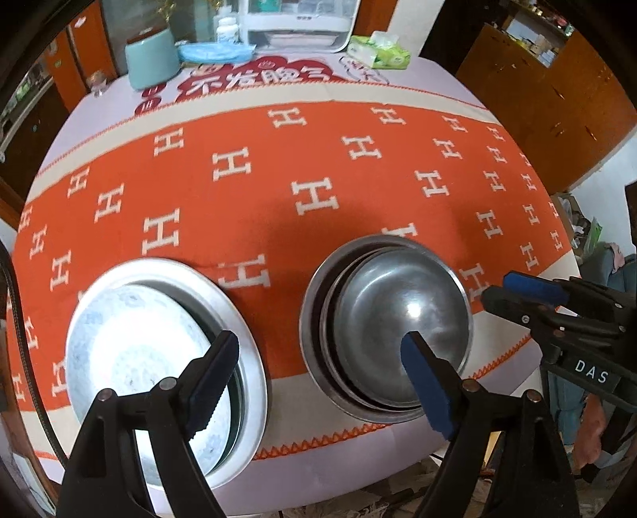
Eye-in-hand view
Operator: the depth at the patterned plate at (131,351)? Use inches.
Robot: It's about 6.5 inches away.
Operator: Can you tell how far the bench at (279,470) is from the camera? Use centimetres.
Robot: About 16.5 centimetres from the camera.
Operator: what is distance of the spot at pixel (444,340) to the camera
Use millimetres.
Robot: Roughly 163 millimetres from the viewpoint.
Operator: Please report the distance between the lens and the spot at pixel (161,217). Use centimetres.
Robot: Looks like 22.6 centimetres.
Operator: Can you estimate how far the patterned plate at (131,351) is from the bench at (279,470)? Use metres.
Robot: It comes to 0.172 metres.
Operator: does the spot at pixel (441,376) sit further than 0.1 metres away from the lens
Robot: no
